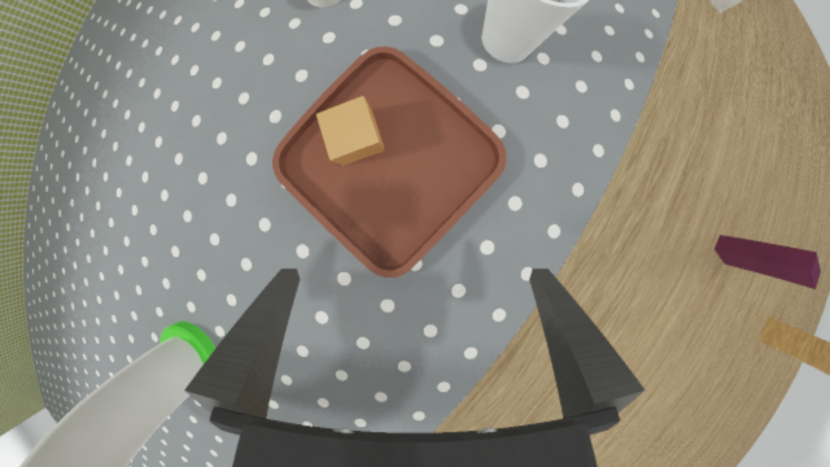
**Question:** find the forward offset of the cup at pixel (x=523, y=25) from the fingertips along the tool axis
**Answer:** Along the gripper's pointing direction, the cup at pixel (x=523, y=25) lies ahead of the fingertips by 13.0 centimeters.

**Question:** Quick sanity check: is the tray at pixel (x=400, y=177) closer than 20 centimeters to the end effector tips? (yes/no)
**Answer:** Yes.

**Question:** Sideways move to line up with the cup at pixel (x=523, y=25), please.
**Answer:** The lateral offset of the cup at pixel (x=523, y=25) from the gripper fingertips is 7.6 centimeters right.

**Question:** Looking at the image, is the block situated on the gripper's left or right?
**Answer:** The block lies to the gripper's left.

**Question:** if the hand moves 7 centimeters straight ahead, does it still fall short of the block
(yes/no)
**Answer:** Yes.

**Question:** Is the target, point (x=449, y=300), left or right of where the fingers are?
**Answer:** Aligning the TCP with point (x=449, y=300) requires a shift to the right.

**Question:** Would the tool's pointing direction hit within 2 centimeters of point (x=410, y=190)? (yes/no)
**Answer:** No.

